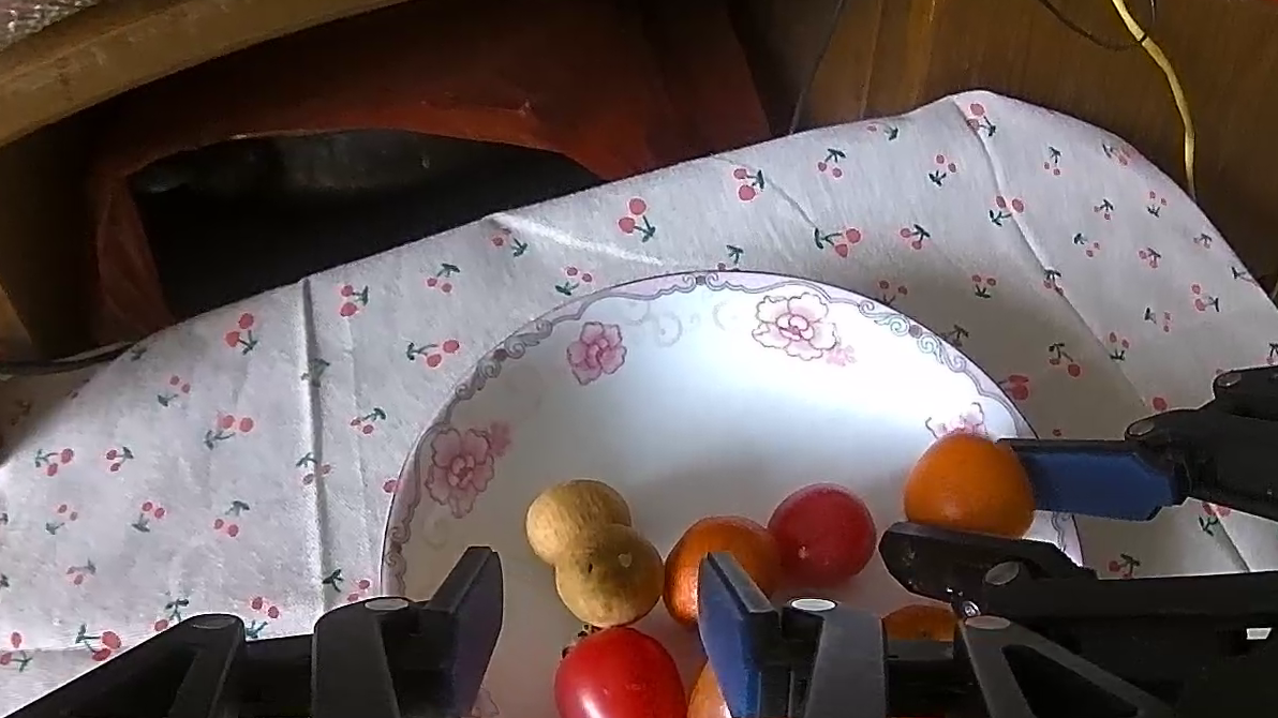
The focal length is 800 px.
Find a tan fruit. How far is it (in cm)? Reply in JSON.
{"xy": [574, 509], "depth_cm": 20.4}
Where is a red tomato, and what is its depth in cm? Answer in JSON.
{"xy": [615, 683], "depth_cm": 17.1}
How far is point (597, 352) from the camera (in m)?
0.247
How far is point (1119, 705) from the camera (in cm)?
6.7
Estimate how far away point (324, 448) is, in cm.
25.6
